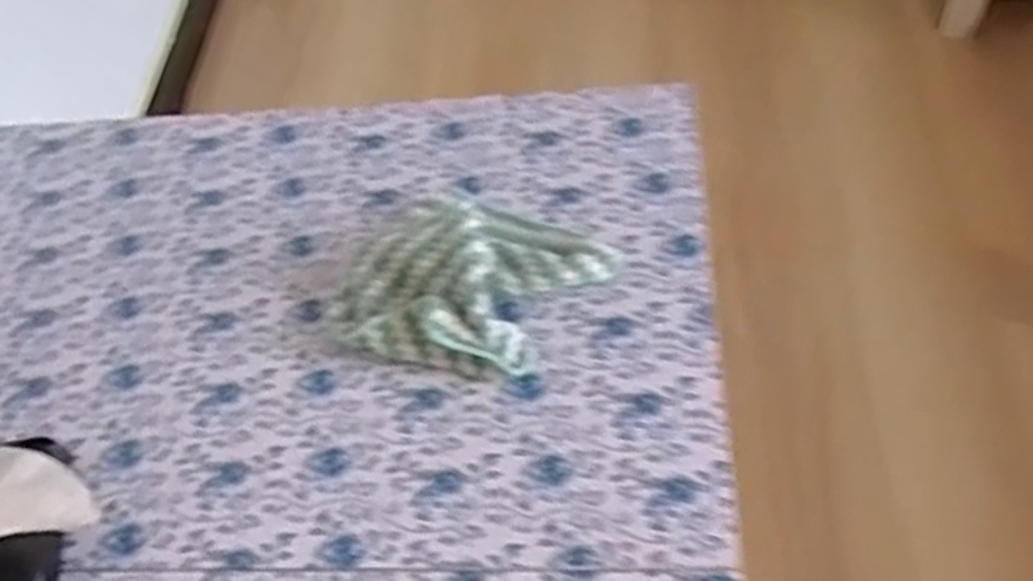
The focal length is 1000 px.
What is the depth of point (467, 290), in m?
0.623
